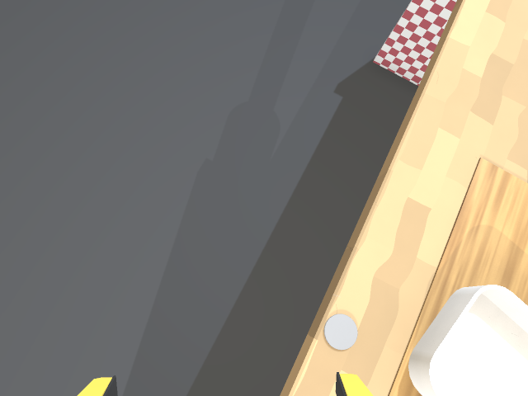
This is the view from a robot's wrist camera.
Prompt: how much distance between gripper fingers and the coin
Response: 16.1 cm

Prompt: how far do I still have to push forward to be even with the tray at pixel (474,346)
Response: 13.0 cm

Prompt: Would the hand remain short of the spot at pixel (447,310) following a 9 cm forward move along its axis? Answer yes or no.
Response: yes

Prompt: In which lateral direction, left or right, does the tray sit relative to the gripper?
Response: right

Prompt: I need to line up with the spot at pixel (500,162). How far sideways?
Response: right by 23.4 cm

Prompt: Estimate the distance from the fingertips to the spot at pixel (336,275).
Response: 18.9 cm

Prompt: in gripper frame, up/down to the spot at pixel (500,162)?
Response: up by 5.5 cm

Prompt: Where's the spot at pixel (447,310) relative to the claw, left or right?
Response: right

